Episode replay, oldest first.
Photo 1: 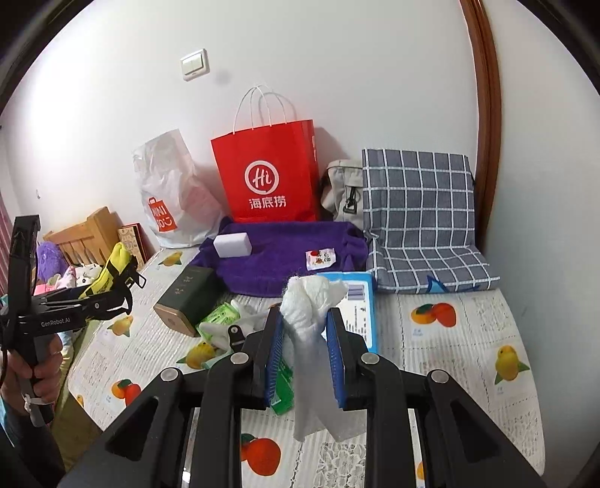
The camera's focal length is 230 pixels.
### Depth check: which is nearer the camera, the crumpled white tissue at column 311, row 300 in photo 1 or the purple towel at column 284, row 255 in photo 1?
the crumpled white tissue

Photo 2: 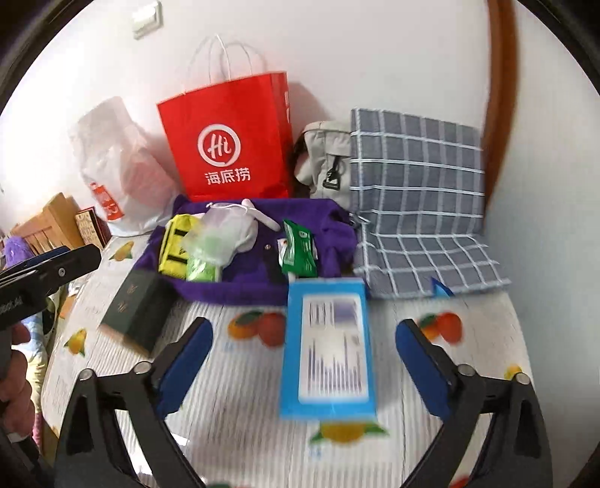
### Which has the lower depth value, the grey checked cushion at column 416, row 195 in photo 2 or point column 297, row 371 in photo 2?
point column 297, row 371 in photo 2

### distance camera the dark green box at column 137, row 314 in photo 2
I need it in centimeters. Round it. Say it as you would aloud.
twenty-five centimetres

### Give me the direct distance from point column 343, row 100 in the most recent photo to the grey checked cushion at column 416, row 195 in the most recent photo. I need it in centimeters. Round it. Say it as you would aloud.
twenty-five centimetres

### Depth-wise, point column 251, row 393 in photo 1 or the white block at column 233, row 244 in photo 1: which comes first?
point column 251, row 393 in photo 1

